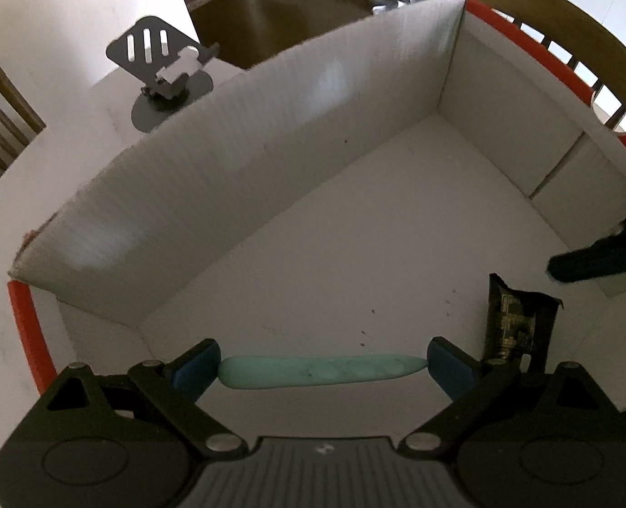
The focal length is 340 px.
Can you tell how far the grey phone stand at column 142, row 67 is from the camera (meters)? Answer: Roughly 0.210m.
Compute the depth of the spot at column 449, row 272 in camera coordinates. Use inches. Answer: Looks like 7.7in.
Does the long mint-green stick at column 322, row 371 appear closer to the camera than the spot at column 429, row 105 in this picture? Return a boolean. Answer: True
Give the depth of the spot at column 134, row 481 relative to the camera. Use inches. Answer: Roughly 1.7in from the viewpoint.
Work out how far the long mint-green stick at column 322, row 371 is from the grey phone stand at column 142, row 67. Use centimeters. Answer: 24.7cm
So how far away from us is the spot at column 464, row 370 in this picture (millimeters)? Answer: Estimated at 102mm.
